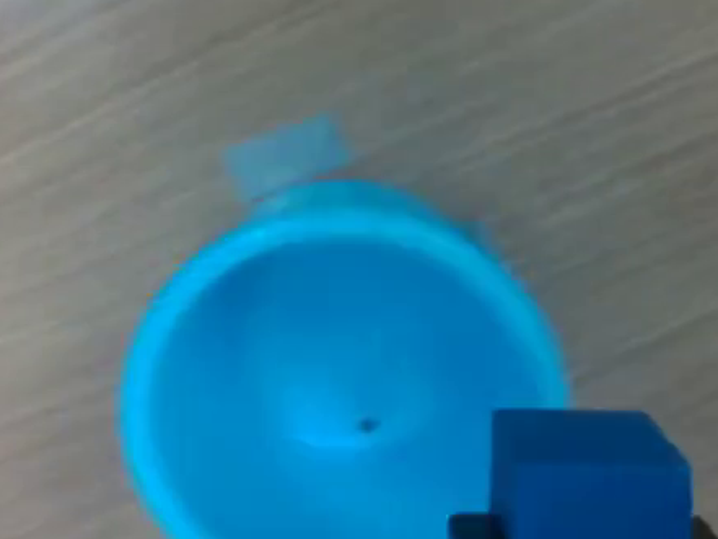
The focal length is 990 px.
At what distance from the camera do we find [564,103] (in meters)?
0.277

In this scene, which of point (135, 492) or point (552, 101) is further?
point (135, 492)

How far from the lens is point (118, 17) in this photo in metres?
0.269

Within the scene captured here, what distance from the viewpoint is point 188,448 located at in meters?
0.245

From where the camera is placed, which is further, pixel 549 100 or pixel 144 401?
pixel 549 100

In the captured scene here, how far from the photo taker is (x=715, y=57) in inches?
10.76

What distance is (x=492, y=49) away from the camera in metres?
0.272

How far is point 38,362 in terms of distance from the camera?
298 mm

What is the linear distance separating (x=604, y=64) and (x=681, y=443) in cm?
12.0

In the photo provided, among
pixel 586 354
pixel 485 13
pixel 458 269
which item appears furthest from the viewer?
pixel 586 354

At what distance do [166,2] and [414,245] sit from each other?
4.25 inches

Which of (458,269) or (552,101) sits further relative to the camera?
(552,101)

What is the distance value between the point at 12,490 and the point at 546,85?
20.0cm

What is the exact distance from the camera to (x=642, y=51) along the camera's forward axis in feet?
0.894

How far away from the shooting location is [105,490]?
311 mm

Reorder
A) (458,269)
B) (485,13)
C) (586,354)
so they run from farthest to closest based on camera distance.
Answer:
1. (586,354)
2. (485,13)
3. (458,269)

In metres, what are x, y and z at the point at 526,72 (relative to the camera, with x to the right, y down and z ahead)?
(0.047, -0.055, 0.274)

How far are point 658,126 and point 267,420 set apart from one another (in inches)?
5.49

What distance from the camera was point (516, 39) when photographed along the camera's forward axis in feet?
0.890

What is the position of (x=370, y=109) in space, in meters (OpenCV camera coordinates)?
(0.003, -0.045, 0.277)

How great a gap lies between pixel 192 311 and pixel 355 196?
0.048 metres

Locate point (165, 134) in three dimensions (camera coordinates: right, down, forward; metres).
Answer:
(-0.054, -0.038, 0.279)

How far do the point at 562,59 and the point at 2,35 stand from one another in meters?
0.153
